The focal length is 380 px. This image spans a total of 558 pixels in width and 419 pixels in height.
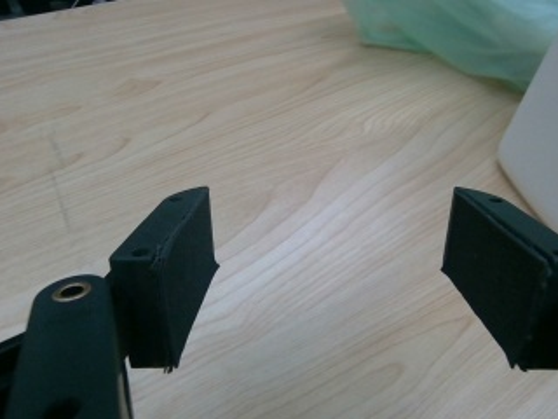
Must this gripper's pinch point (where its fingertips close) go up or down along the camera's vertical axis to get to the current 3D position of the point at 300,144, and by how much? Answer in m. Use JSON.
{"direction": "up", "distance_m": 0.051}

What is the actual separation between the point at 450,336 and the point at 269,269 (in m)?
0.102

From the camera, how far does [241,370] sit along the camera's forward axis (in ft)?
0.591

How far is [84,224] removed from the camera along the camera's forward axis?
0.772ft

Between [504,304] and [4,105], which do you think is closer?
[504,304]

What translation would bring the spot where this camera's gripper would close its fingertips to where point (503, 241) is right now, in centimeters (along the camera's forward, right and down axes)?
(-3.1, 3.3, 0.5)

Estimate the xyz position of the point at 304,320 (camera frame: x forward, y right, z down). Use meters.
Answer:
(0.196, 0.013, 0.057)

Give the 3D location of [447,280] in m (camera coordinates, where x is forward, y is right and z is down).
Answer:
(0.210, 0.096, 0.040)

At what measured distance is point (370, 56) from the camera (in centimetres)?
36.7

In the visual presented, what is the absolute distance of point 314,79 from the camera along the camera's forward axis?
340 mm

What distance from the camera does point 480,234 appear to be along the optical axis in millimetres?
88

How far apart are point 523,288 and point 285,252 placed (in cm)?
15.6

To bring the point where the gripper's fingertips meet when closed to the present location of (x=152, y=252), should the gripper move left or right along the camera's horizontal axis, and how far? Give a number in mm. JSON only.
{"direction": "left", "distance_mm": 41}

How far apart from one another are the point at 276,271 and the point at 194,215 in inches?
4.96

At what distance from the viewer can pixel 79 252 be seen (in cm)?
22.2

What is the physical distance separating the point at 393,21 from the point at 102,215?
0.297 metres

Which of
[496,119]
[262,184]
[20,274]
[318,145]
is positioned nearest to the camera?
[20,274]

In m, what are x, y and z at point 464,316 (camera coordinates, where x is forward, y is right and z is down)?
(0.197, 0.100, 0.057)

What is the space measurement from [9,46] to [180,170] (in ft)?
0.808

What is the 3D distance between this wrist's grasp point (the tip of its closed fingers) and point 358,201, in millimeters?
142

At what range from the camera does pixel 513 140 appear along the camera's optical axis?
0.802 ft

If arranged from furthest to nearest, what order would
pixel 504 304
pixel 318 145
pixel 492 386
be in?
pixel 318 145 > pixel 492 386 > pixel 504 304

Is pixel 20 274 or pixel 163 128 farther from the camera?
pixel 163 128

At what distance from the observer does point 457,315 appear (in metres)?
0.197

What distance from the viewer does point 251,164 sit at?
10.57 inches

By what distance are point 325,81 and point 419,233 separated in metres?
0.175

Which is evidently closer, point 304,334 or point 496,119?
point 304,334
